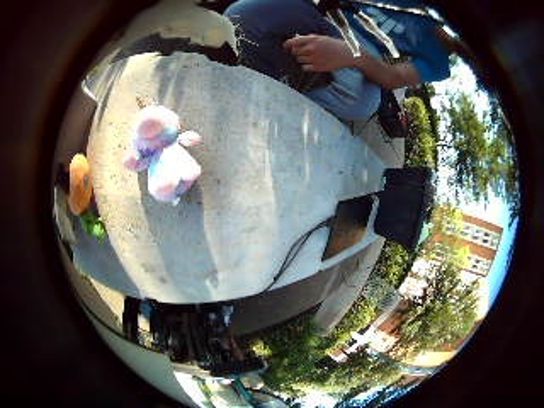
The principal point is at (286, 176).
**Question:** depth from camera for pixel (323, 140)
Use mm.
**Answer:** 353 millimeters.

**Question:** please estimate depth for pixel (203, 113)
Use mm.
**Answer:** 185 millimeters.

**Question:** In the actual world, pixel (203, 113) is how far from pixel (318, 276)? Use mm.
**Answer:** 1839 millimeters.

